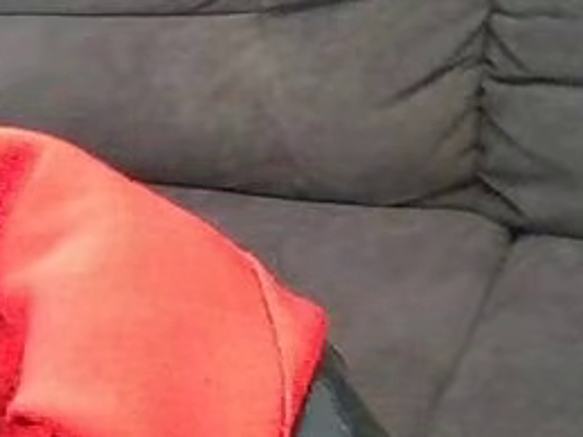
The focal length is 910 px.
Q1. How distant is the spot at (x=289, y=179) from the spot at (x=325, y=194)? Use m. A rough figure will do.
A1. 0.03 m

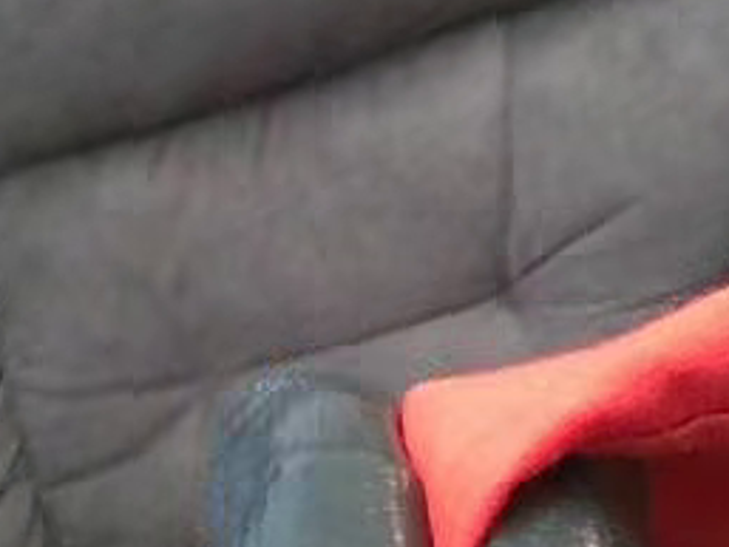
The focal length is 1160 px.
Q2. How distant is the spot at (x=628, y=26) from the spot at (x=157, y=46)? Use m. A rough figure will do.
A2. 0.34 m

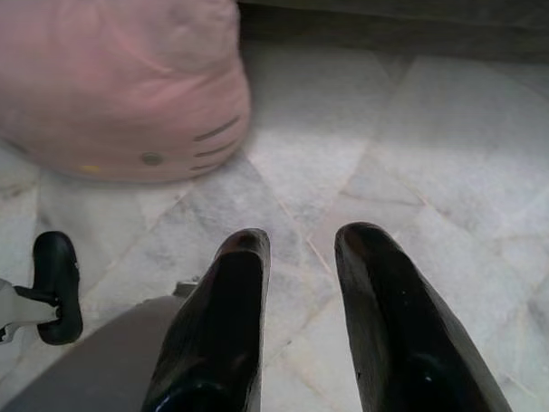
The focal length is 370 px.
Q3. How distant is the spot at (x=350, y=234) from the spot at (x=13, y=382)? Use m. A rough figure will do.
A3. 0.77 m

